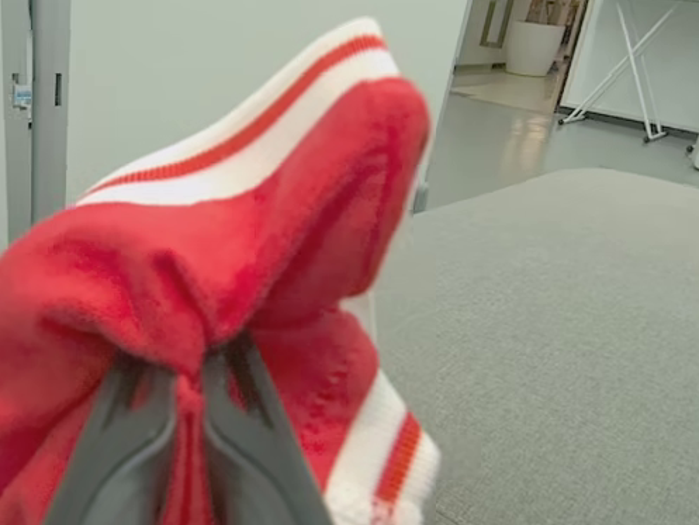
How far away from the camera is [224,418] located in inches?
3.02

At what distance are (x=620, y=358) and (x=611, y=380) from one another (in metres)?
0.042

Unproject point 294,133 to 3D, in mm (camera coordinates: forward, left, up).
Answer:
(101, 8, 19)

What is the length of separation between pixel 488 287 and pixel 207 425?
620mm

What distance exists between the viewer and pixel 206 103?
90.6 cm

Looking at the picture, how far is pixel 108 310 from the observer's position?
8.4cm

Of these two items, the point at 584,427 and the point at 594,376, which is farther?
the point at 594,376

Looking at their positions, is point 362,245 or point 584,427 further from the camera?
point 584,427

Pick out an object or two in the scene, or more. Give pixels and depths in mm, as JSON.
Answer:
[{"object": "grey seat", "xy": [644, 394], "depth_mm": 555}, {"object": "cloth", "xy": [138, 285], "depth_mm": 85}]

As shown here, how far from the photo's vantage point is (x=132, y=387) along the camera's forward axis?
81 mm

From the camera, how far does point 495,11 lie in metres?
4.843

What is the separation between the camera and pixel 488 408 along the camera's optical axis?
0.508m

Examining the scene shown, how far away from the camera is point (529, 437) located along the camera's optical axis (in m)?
0.488

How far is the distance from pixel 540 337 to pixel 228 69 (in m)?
0.544

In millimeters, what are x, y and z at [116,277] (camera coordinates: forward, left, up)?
(88, 30, -2)

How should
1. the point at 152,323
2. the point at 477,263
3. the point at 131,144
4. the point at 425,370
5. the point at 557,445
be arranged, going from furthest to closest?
the point at 131,144 → the point at 477,263 → the point at 425,370 → the point at 557,445 → the point at 152,323

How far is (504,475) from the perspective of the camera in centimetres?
45.8

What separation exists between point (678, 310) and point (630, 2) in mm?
3581
